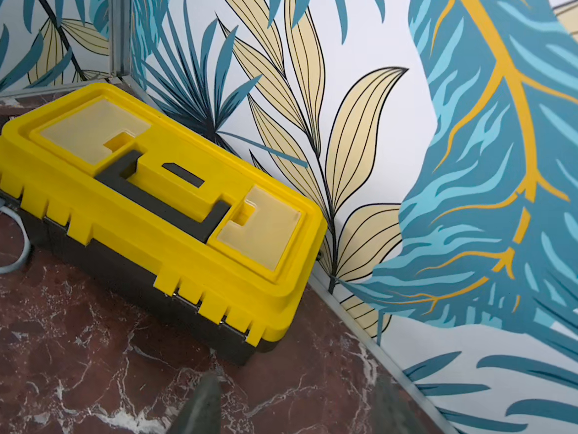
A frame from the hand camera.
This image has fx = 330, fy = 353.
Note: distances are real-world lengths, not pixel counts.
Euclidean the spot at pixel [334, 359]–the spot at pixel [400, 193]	25 centimeters
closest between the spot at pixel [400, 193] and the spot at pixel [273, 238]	the spot at pixel [273, 238]
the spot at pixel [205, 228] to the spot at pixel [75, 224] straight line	13 centimeters
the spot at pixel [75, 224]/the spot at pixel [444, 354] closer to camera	the spot at pixel [75, 224]
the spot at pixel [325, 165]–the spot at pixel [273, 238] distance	19 centimeters
